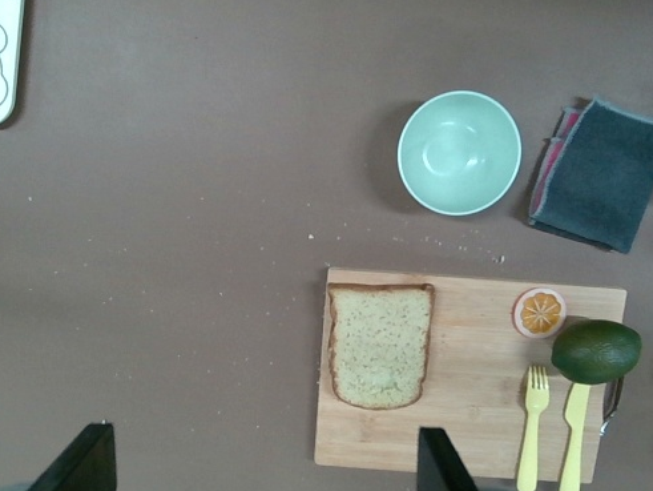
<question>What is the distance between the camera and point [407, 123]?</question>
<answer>511 millimeters</answer>
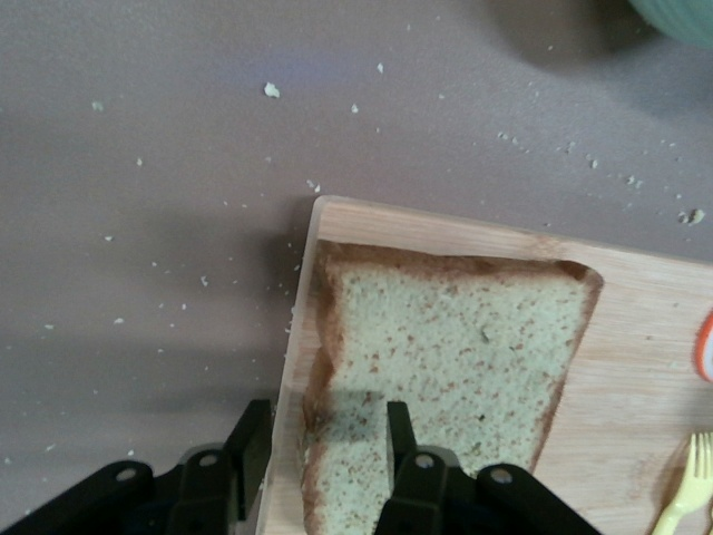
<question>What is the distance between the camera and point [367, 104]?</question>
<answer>161 millimeters</answer>
